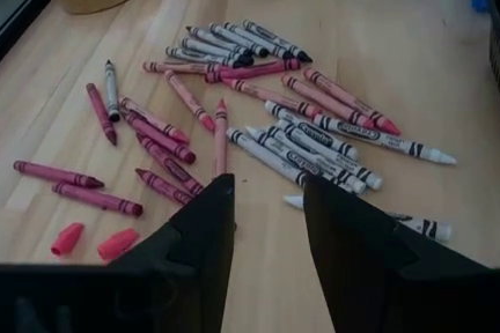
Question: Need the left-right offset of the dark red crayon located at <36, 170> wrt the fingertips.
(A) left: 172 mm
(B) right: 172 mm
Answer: (A) left: 172 mm

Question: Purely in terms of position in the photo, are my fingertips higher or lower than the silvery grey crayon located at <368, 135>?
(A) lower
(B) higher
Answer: (A) lower

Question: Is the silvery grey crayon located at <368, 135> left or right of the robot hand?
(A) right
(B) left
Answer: (A) right

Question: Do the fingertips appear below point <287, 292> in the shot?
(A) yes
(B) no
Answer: (B) no

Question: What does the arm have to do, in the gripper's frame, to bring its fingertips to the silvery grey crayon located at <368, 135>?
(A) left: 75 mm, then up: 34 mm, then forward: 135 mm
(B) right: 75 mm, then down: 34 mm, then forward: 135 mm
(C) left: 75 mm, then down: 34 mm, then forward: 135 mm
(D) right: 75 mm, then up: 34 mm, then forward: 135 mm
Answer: (B) right: 75 mm, then down: 34 mm, then forward: 135 mm

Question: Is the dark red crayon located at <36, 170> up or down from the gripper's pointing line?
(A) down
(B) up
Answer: (A) down

